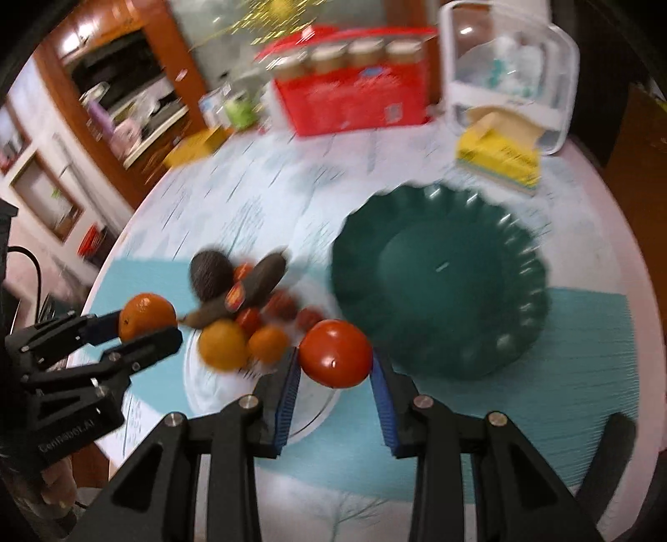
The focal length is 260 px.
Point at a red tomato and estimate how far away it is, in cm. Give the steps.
Pixel: (334, 352)
Endpoints: (310, 329), (362, 381)
Size in the image = √((362 - 310)² + (381 - 329)²) = 74 px
True size ≈ 3.2 cm
Depth = focal length × true size / size in the image = 260 × 3.2 / 74 = 11.2 cm
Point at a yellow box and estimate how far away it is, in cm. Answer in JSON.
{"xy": [200, 145], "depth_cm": 52.4}
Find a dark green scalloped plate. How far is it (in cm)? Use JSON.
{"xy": [436, 272], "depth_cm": 25.2}
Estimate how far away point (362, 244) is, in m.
0.28
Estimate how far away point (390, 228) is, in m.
0.29
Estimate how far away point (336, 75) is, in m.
0.33
